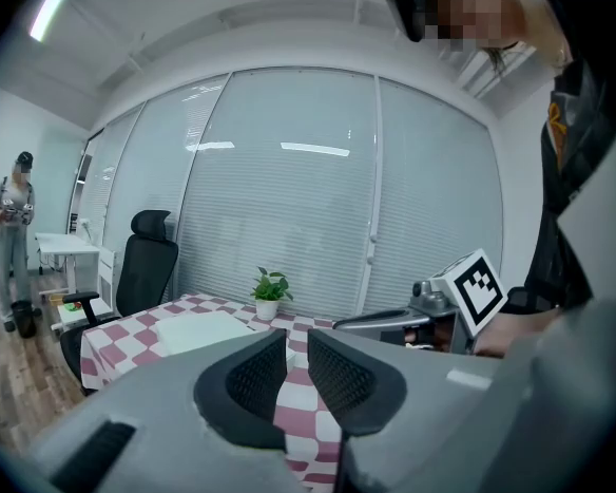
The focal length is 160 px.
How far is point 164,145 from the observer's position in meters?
0.826

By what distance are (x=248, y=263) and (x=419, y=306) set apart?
767 millimetres

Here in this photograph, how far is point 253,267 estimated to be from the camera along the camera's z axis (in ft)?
2.596

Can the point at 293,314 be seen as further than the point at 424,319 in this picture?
Yes

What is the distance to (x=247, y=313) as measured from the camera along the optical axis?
0.659m

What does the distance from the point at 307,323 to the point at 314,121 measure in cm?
108.5

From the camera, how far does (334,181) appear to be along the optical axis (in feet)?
2.602

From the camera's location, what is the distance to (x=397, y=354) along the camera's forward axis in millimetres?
62

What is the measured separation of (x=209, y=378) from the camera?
4.6 centimetres

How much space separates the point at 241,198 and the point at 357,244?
654 millimetres

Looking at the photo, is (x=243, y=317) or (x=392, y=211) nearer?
(x=243, y=317)

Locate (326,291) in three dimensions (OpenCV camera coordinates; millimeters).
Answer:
(94, 227, 777)

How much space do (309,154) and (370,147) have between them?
0.348m

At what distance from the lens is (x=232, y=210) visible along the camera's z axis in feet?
2.631

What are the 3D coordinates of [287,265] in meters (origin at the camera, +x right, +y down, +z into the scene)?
(-0.103, 0.095, 0.786)

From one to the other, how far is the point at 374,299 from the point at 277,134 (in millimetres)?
1049

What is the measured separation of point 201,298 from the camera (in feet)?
2.278

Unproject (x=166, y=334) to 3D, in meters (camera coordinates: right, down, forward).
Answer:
(-0.356, 0.220, 0.282)

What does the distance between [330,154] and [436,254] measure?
31.46 inches

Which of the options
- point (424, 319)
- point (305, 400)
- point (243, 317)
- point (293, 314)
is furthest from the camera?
point (293, 314)

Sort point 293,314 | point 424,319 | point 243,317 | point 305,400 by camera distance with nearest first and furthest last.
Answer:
point 424,319
point 305,400
point 243,317
point 293,314

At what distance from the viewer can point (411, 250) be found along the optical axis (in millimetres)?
770
